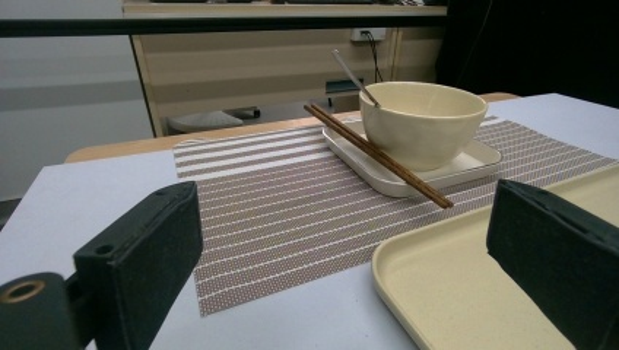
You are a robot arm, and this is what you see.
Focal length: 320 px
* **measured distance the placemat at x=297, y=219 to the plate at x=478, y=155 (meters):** 0.22
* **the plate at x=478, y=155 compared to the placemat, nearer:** placemat
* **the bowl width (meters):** 0.10
